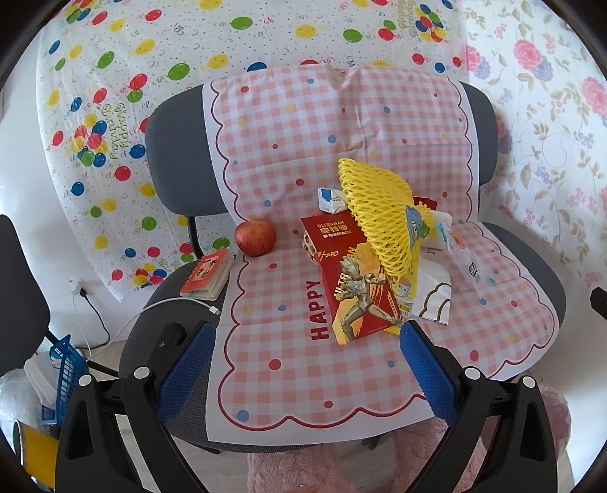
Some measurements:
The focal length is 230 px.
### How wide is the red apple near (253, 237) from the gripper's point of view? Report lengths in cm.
8.1 cm

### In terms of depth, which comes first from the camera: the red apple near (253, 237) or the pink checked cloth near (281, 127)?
the pink checked cloth

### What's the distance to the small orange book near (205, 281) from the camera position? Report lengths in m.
0.360 m

